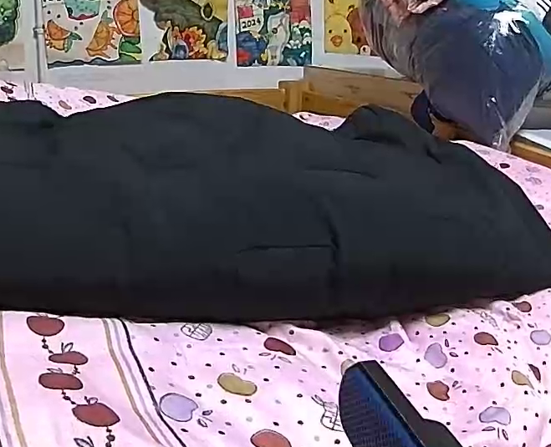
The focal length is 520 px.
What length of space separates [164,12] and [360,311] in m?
1.21

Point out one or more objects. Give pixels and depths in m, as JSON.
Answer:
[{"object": "large black garment", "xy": [210, 213], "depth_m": 0.295}]

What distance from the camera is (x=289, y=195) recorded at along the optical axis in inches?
12.58

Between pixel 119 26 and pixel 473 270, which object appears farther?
pixel 119 26

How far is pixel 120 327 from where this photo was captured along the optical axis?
0.26 meters

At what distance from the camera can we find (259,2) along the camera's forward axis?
56.61 inches

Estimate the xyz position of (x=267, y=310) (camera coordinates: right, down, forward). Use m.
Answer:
(-0.004, 0.052, 0.313)

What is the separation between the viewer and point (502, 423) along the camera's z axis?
0.834ft

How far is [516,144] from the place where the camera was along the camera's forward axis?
85.2 centimetres

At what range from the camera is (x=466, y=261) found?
364mm

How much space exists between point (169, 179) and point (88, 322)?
0.325 ft

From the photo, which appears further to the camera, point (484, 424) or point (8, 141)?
point (8, 141)

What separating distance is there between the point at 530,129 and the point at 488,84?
0.647ft

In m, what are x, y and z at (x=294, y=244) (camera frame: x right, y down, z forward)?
(0.012, 0.012, 0.306)

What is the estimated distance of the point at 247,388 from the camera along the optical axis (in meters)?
0.26

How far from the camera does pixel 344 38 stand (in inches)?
63.33

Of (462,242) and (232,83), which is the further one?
(232,83)

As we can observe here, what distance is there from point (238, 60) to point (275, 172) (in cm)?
122.1
